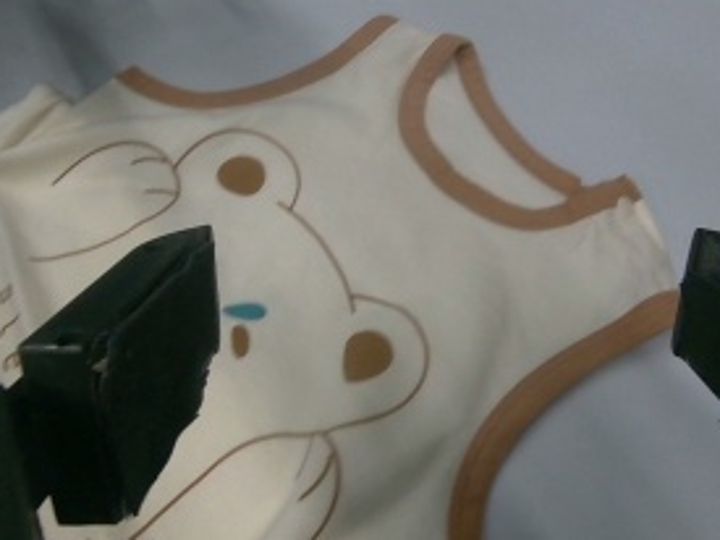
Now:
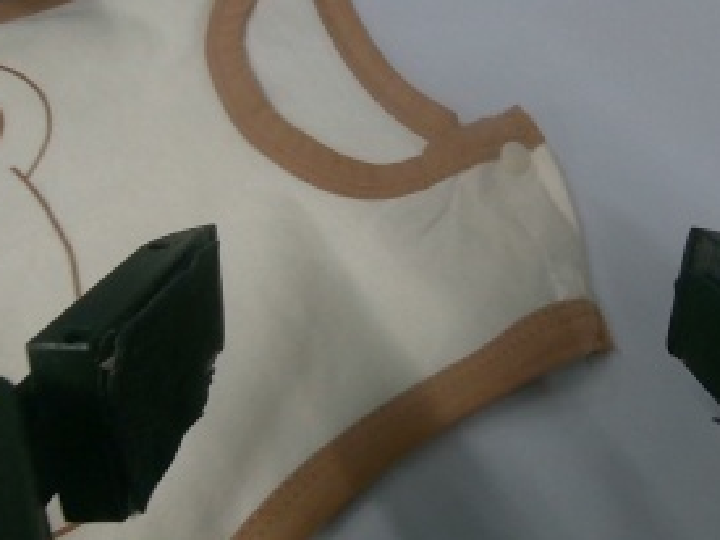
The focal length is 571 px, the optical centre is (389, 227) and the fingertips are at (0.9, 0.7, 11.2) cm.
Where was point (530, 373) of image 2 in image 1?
[640, 338]
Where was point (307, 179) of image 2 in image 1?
[486, 217]
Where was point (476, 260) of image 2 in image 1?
[608, 268]
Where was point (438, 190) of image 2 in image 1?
[578, 226]
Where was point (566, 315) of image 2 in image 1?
[666, 301]
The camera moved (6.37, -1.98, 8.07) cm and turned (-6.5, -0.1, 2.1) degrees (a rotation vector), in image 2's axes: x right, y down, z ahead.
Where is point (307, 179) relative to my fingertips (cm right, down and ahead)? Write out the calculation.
Match in image 1: (486, 217)
Lens distortion: small
With the camera's turn undone = (486, 217) rotated by (6.5, 0.1, -2.1) degrees = (486, 148)
Disparity in x = 486 - 307 = 179 px
Pixels from centre = 486 - 389 = 97 px
Depth = (focal length × move right - pixels from centre × move ahead) / disparity = (571 × 6.37 - 97 × 8.07) / 179 = (3637.27 - 782.79) / 179 = 2854.48 / 179 = 15.9 cm
Right of the camera = (x - centre x) × depth / focal length = (307 - 389) × 15.9 / 571 = -2.3 cm
Down from the camera = (y - centre y) × depth / focal length = (179 - 227) × 15.9 / 571 = -1.3 cm
From the fingertips = (right, down, depth) - fingertips = (-2.3, -1.3, 15.9) - (0.9, 0.7, 11.2) = (-3.2, -2.0, 4.7) cm
Between the fingers? no
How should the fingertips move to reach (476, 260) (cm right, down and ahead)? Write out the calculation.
Match in image 1: (608, 268)
Lens distortion: small
With the camera's turn undone = (608, 268) rotated by (6.5, 0.1, -2.1) degrees = (609, 195)
Disparity in x = 609 - 476 = 133 px
Pixels from centre = 609 - 389 = 220 px
Depth = (focal length × move right - pixels from centre × move ahead) / disparity = (571 × 6.37 - 220 × 8.07) / 133 = (3637.27 - 1775.4) / 133 = 1861.87 / 133 = 14.0 cm
Right of the camera = (x - centre x) × depth / focal length = (476 - 389) × 14.0 / 571 = 2.1 cm
Down from the camera = (y - centre y) × depth / focal length = (260 - 227) × 14.0 / 571 = 0.8 cm
From the fingertips = (right, down, depth) - fingertips = (2.1, 0.8, 14.0) - (0.9, 0.7, 11.2) = (1.2, 0.1, 2.8) cm
Between the fingers? no
